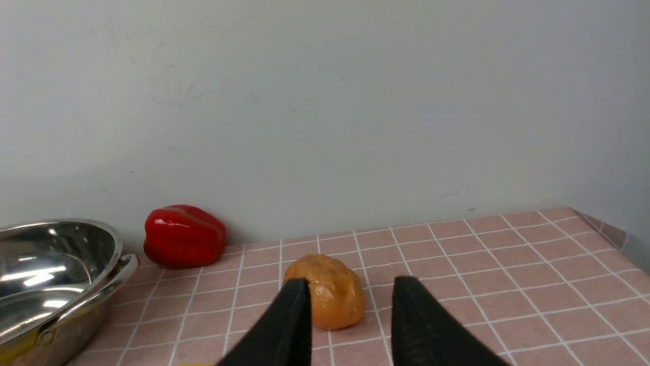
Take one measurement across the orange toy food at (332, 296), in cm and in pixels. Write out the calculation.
Real size ≈ 8.5 cm
Edge pixels: (304, 256), (352, 324)
Size in pixels = sqrt((352 - 304)^2 + (324 - 256)^2) = 83 px
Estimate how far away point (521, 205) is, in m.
0.634
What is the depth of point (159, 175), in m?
0.593
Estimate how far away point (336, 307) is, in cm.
41.2
